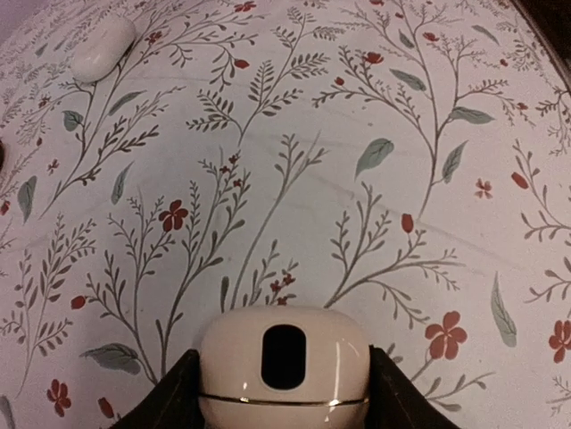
1. How far away from the viewer does the point at [51, 271] sit?
Roughly 0.122 m
2. From the point at [51, 271], how far is the point at [252, 125]?
Roughly 0.128 m
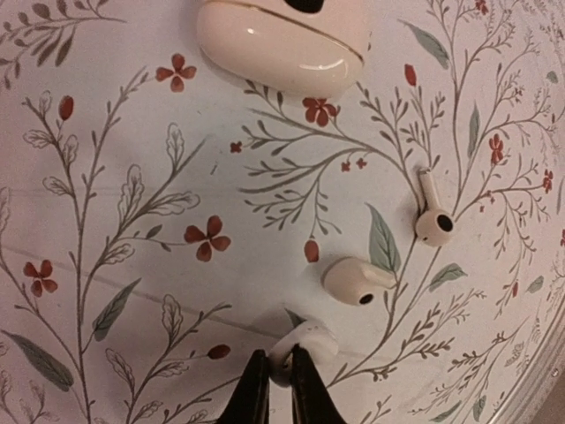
3. How far away from the viewer does the point at [350, 49] sit?
Roughly 0.077 m
4. From the point at [269, 50], how far is the point at [281, 170]?
Roughly 0.039 m
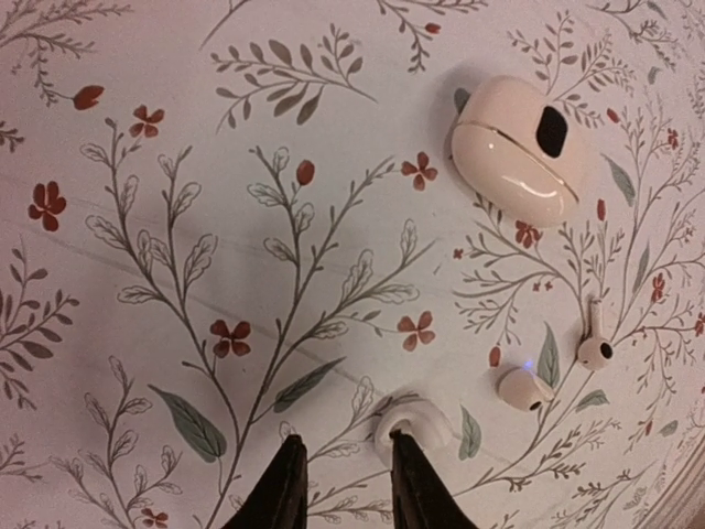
5. How far away from the viewer does the point at [186, 418] sit?
Roughly 0.113 m
6. From the point at [316, 473], how far is the point at [531, 374]?
Roughly 0.091 m
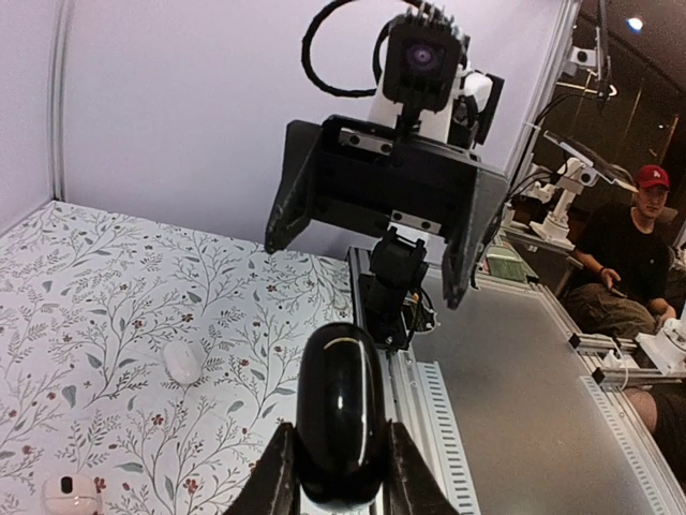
7. How far away from the viewer does the point at [210, 348] sit?
Roughly 0.463 m
8. From the point at [655, 258], how far is the point at [417, 381]?
Roughly 1.624 m
